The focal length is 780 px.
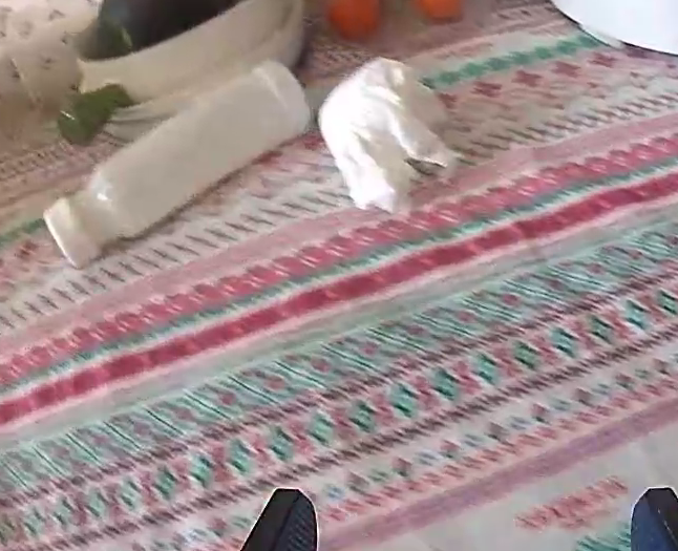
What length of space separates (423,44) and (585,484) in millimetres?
341

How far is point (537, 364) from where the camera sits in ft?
0.854

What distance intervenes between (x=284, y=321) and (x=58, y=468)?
131 mm

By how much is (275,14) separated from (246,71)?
0.162 feet

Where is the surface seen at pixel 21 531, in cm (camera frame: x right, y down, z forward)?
(-15.2, 11.0, 25.9)

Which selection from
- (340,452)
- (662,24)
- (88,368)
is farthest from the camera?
(662,24)

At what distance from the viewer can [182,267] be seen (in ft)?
1.148

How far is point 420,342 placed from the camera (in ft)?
0.923

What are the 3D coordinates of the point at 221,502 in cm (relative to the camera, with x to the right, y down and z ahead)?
(-5.0, 8.9, 25.0)

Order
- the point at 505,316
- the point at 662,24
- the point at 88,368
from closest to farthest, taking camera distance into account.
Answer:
the point at 505,316, the point at 88,368, the point at 662,24

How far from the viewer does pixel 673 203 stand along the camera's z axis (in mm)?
305

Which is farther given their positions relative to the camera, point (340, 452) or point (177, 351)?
point (177, 351)

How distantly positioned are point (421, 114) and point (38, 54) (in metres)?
0.379

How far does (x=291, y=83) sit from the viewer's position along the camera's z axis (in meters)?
0.377

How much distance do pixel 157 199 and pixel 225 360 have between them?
11.8 cm

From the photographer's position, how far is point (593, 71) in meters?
0.394

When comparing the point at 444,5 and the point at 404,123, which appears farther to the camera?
the point at 444,5

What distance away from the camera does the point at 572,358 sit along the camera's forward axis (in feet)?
0.850

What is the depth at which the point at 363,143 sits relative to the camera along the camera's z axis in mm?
325

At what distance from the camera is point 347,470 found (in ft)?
0.814

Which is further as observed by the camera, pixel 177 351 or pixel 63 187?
pixel 63 187

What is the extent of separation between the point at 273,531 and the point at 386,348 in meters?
0.193

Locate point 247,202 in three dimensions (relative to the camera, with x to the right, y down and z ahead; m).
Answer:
(-0.054, -0.042, 0.374)
